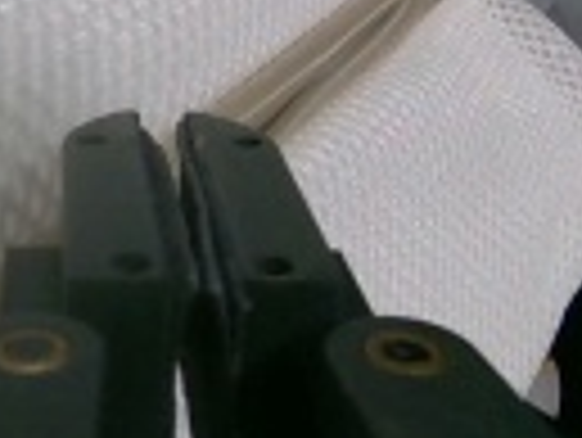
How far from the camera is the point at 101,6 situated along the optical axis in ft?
0.485

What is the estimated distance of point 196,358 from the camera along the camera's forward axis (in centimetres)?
8.8

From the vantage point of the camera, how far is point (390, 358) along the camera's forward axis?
2.95 inches

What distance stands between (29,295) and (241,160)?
28 mm

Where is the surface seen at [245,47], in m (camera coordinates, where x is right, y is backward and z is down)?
(-0.009, -0.185, -0.032)

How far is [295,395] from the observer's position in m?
0.080

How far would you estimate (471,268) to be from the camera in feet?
0.738

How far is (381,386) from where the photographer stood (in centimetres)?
7.0

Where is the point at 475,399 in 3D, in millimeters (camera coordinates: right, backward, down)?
(12, -70, 12)

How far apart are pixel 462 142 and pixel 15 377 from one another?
0.179m

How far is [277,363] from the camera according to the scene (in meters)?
0.080

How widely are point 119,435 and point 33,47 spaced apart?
0.214 feet

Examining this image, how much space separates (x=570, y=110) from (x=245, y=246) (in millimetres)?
206

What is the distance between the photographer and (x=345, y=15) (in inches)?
8.61

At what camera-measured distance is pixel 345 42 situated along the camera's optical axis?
8.53 inches

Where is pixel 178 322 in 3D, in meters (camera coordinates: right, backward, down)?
(-0.010, -0.083, 0.009)
